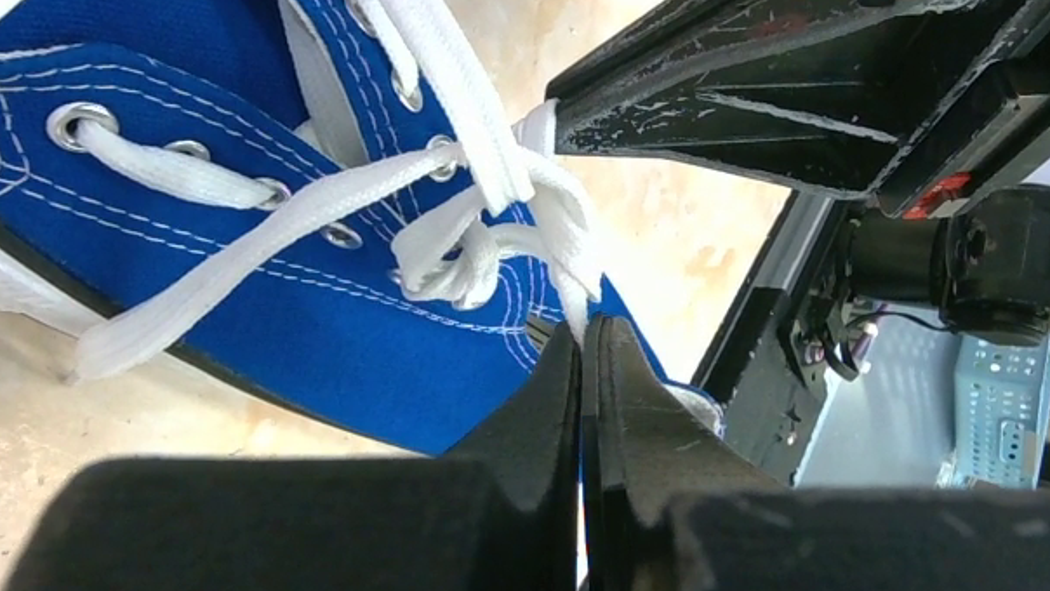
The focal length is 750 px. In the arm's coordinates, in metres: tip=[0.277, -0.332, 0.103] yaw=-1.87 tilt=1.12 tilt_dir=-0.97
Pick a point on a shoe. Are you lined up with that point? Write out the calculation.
Shoe: at (211, 159)
Where the gripper would land if lowered straight down: (410, 304)
Error right in the image ≈ -0.051 m
Error up in the image ≈ 0.034 m
Image right, in the arm's axes = (cos(yaw), sin(yaw)) = (cos(-1.87), sin(-1.87)) = (-0.295, -0.956)
Image up, in the arm's axes = (-sin(yaw), cos(yaw)) = (0.956, -0.295)
Move = error right · image right + error up · image up = -0.051 · (-0.295, -0.956) + 0.034 · (0.956, -0.295) = (0.048, 0.039) m
New position = tip + move = (0.277, -0.332) + (0.048, 0.039) = (0.325, -0.293) m
Distance to move = √(0.048² + 0.039²) = 0.062 m
Lined up (within 0.02 m)? 0.062 ≥ 0.02, so no
